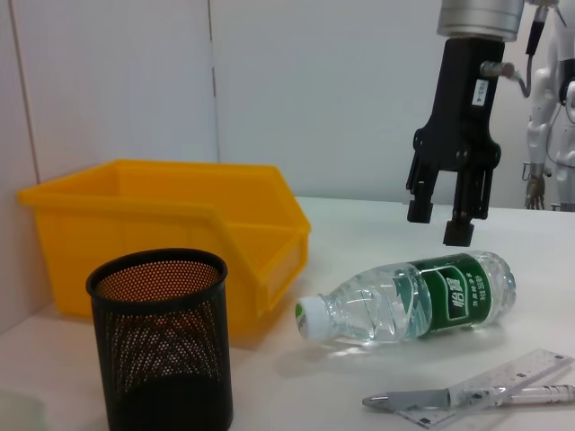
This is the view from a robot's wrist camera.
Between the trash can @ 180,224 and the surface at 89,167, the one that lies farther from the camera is the surface at 89,167.
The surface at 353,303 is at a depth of 42.4 cm.
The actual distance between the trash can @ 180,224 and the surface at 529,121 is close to 207.1 cm.
